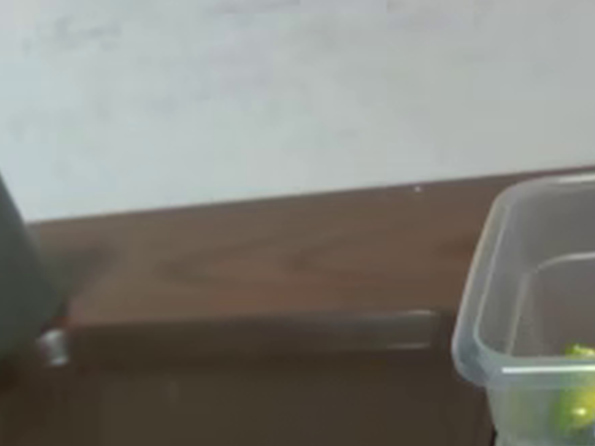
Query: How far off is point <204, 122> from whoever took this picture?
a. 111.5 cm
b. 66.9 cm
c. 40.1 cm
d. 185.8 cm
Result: b
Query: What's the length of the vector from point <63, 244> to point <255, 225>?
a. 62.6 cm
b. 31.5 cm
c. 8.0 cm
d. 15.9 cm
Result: d
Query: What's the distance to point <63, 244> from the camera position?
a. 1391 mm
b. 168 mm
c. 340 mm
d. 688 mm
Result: d
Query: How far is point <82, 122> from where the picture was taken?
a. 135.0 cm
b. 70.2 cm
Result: b
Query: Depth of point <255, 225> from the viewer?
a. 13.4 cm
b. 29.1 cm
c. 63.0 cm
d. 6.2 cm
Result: c
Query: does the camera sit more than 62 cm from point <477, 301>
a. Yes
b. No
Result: b
